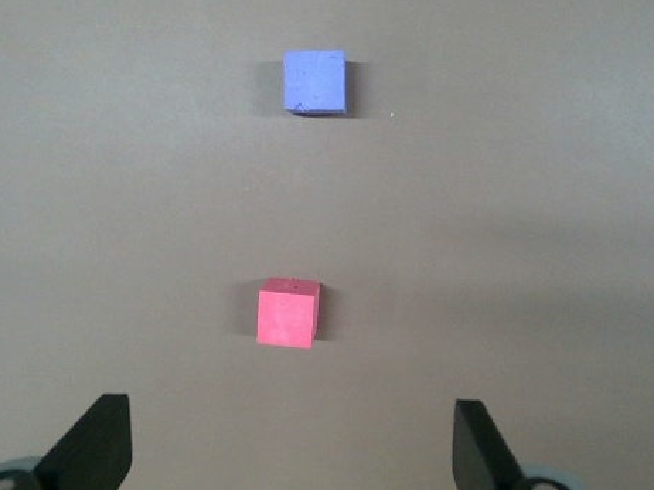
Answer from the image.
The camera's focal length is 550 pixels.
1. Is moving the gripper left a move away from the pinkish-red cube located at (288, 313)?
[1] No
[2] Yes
1
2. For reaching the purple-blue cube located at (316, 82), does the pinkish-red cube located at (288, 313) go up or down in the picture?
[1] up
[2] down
1
